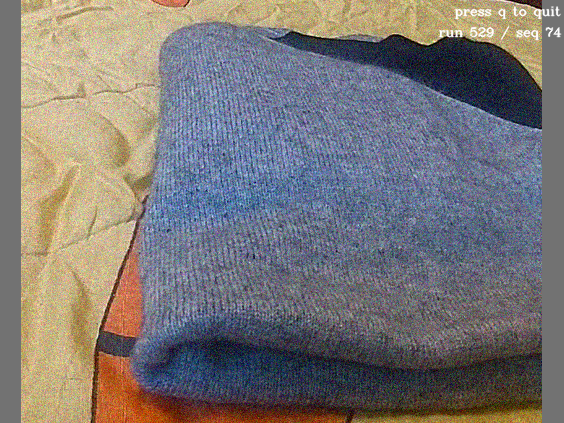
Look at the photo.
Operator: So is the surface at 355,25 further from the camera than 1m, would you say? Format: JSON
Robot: {"result": false}
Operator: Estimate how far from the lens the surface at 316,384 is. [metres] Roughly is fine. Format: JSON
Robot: {"result_m": 0.16}
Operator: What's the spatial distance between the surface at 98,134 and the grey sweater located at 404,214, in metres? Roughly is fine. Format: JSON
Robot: {"result_m": 0.15}
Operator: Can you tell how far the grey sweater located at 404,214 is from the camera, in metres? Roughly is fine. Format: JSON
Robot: {"result_m": 0.20}
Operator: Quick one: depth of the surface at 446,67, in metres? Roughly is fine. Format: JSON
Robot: {"result_m": 0.33}
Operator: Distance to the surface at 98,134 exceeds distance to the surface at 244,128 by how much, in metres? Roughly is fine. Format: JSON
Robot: {"result_m": 0.06}
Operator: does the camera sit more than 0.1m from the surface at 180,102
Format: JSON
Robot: {"result": true}
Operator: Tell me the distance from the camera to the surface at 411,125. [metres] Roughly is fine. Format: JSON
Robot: {"result_m": 0.24}
